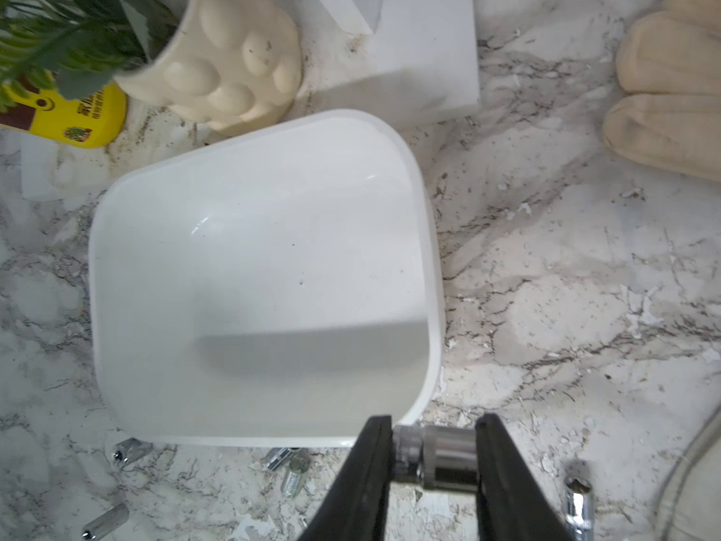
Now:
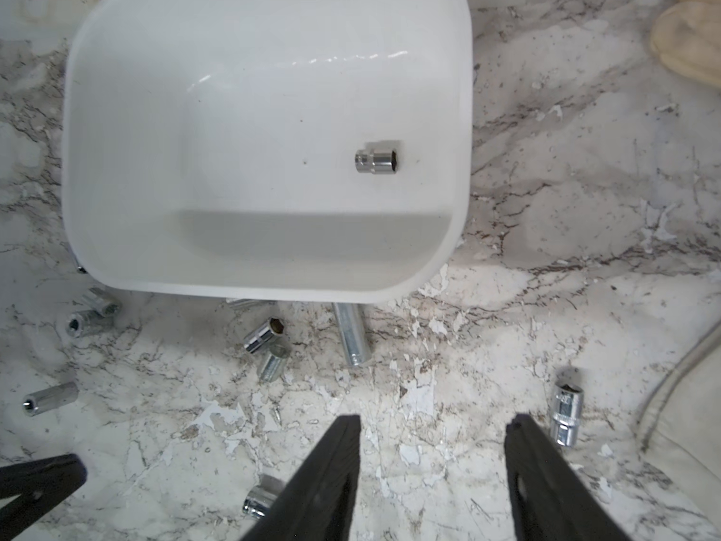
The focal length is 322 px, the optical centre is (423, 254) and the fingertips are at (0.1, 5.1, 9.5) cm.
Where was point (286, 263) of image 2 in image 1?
[296, 378]
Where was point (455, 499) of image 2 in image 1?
out of view
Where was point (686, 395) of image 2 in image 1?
[699, 484]
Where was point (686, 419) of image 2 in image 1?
[704, 509]
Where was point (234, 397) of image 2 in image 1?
[264, 509]
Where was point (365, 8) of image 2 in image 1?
[332, 155]
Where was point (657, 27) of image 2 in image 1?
[607, 124]
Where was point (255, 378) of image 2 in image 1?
[281, 491]
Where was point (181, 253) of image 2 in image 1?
[203, 380]
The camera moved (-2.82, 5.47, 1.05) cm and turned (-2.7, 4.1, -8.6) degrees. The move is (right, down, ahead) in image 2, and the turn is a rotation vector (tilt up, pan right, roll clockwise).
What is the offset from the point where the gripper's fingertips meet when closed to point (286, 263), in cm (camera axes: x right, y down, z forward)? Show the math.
In image 1: (296, 378)
Lens distortion: small, but non-square pixels can throw off triangulation
Estimated depth ≈ 23.2 cm
Right of the camera = (x − centre x) × depth ÷ focal length = (286 − 423) × 23.2 ÷ 322 = -9.9 cm
Down from the camera = (y − centre y) × depth ÷ focal length = (263 − 254) × 23.2 ÷ 322 = 0.6 cm
From the fingertips = (right, down, depth) − fingertips = (-9.9, 0.6, 23.2) − (0.1, 5.1, 9.5) = (-10.0, -4.5, 13.7) cm
Between the fingers? no
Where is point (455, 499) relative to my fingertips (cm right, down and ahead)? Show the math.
In image 1: out of view, so can't triangulate
Estimated depth ≈ 20.9 cm
Right of the camera ≈ 2.1 cm
Down from the camera ≈ 14.9 cm
From the fingertips = (right, down, depth) − fingertips = (2.1, 14.9, 20.9) − (0.1, 5.1, 9.5) = (2.0, 9.8, 11.4) cm
Between the fingers? no
